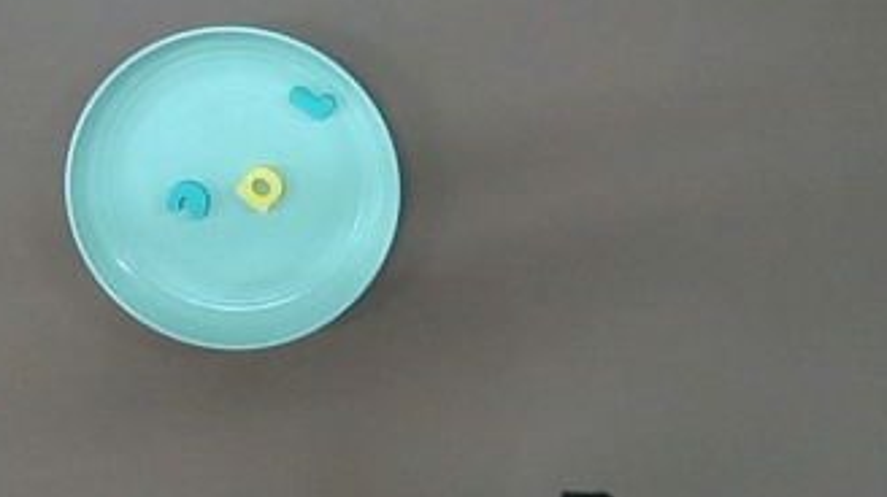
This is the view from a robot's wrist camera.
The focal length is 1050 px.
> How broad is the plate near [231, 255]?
19.8cm.
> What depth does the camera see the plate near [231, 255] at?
65.0cm.
